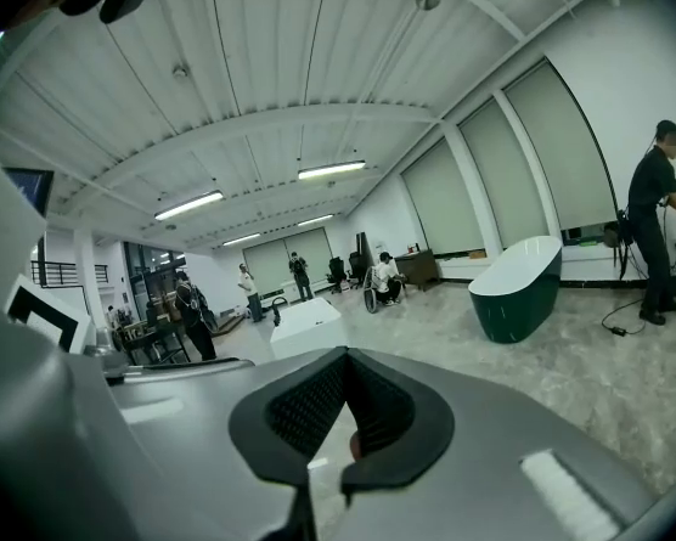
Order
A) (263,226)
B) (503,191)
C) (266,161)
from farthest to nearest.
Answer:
(263,226), (266,161), (503,191)

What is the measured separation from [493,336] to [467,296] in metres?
1.286

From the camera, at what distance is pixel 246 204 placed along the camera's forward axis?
3.640m

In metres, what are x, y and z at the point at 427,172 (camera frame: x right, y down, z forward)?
(1.722, -1.899, 3.047)

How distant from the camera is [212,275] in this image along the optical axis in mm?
4793

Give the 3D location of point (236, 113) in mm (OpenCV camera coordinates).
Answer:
(-1101, -1626, 1431)

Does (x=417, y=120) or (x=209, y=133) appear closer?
(x=209, y=133)

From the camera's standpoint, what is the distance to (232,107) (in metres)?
1.342

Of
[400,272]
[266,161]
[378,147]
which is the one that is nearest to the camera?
[266,161]

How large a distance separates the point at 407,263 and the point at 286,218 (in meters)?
3.249

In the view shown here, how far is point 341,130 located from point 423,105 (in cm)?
131.8

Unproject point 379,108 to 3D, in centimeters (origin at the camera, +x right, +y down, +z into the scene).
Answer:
(51.6, -206.7, 183.1)

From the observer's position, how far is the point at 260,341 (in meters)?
3.367

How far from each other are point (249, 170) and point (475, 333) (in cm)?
372.2

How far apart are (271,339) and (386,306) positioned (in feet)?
7.161

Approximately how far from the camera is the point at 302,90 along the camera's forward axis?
1.413 m

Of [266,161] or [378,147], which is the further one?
[378,147]

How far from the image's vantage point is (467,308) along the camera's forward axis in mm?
2058

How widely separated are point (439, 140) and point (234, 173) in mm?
3480

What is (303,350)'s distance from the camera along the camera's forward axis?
65.48 inches

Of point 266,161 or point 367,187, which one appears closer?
point 266,161

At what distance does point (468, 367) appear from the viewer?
1164 mm

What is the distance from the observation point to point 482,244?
2.516 meters
